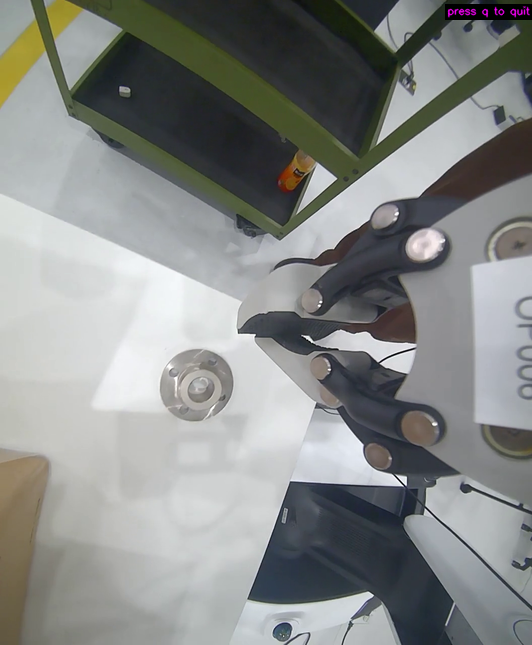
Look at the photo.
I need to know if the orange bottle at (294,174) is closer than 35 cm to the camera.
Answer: No
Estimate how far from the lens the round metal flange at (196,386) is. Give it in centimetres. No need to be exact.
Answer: About 18 cm
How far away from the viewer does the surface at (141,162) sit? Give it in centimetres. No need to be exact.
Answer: About 71 cm
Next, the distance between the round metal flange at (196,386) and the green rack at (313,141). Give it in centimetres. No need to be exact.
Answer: About 49 cm
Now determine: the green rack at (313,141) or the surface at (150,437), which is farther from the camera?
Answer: The green rack at (313,141)
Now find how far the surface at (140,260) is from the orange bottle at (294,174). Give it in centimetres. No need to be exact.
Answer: About 70 cm
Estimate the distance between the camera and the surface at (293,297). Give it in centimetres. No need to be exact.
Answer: About 9 cm
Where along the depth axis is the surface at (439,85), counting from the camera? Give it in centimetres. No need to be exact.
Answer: About 131 cm
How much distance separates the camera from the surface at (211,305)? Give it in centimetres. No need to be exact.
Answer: About 19 cm
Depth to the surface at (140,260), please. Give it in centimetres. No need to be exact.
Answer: About 17 cm
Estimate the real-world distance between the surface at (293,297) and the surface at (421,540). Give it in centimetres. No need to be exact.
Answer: About 68 cm
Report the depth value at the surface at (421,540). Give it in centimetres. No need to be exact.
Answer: About 49 cm
